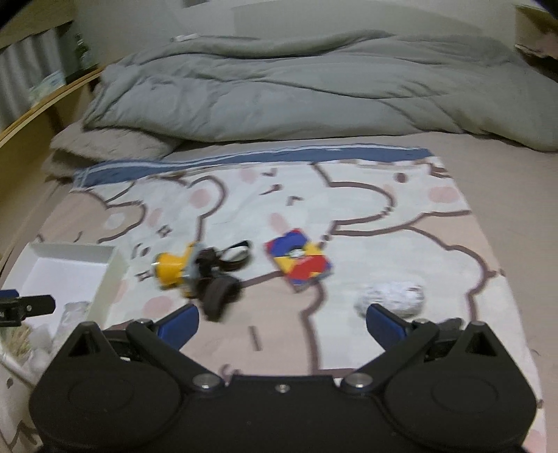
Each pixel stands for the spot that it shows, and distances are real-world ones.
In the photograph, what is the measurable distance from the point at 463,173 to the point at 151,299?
666mm

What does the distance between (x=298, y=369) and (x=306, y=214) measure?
0.812 ft

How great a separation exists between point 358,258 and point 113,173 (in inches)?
24.77

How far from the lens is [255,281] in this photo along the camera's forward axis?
350mm

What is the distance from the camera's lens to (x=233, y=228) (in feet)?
1.372

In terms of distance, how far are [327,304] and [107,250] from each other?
0.369m

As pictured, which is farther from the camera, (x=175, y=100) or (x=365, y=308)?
(x=175, y=100)

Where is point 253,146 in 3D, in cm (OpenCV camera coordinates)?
(-7.9, -24.6, 63.1)

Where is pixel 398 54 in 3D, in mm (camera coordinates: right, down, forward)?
(392, -648, 658)

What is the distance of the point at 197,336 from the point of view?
0.300 meters

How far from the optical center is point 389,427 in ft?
0.131

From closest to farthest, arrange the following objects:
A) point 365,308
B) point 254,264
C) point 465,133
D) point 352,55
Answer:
point 365,308 < point 254,264 < point 465,133 < point 352,55

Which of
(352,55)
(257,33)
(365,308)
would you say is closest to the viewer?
(365,308)

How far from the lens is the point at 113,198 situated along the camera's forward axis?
521 mm

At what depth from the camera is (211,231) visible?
0.422m

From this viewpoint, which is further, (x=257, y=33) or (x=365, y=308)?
(x=257, y=33)

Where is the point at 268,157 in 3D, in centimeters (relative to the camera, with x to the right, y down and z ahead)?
(-3.5, -18.0, 53.1)

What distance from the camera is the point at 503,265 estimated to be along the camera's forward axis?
0.305 meters

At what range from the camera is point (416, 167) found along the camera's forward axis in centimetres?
46.1

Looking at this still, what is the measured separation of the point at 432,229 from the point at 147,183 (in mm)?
588

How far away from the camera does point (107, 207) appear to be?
0.505 m

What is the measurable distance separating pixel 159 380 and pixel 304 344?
9.86 inches

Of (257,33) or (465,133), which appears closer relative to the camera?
(465,133)
